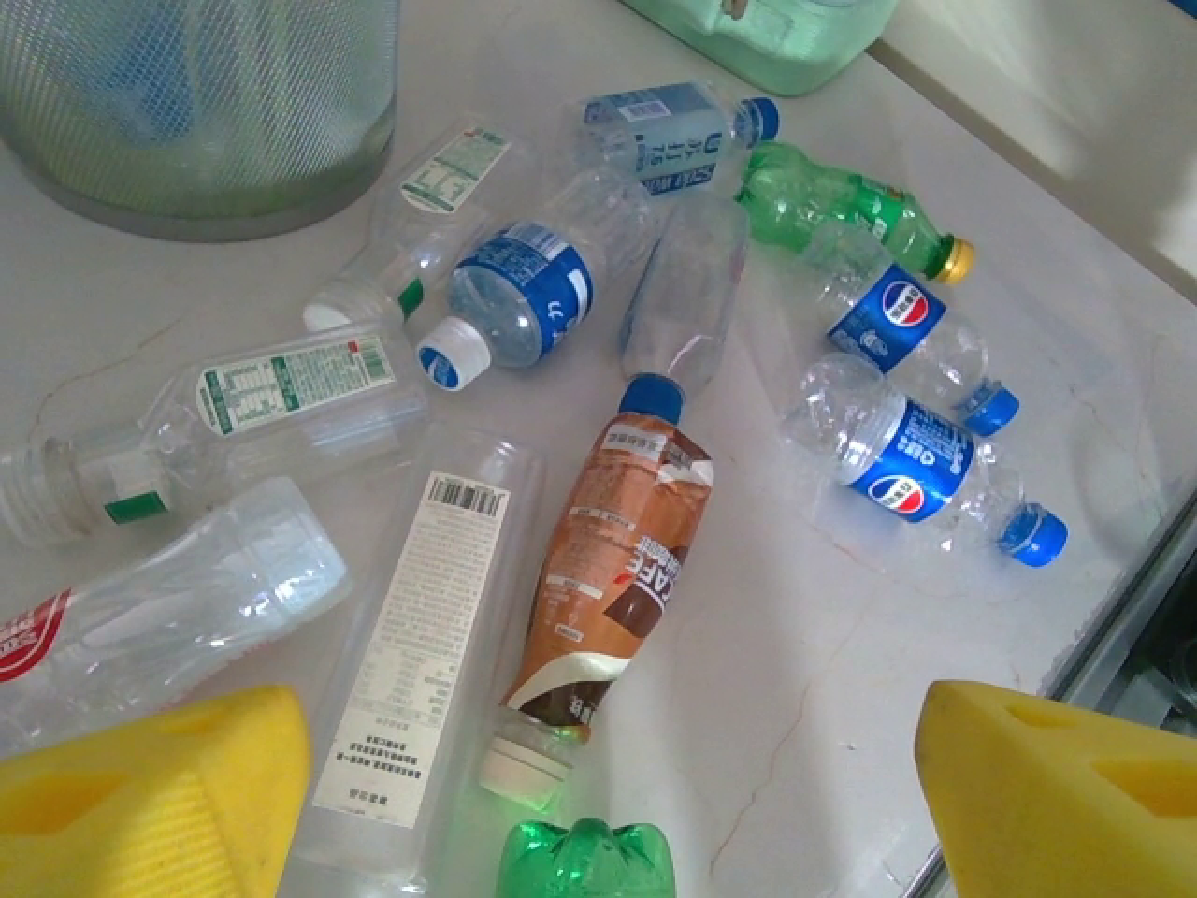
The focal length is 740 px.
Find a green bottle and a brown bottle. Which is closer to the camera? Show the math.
Green bottle: at (586, 861), depth ≈ 23.9 cm
Brown bottle: at (608, 562), depth ≈ 29.4 cm
Comparison: 23.9 < 29.4
Closer: green bottle
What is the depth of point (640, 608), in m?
0.294
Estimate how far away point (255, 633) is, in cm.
26.3
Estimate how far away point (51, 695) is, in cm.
23.2
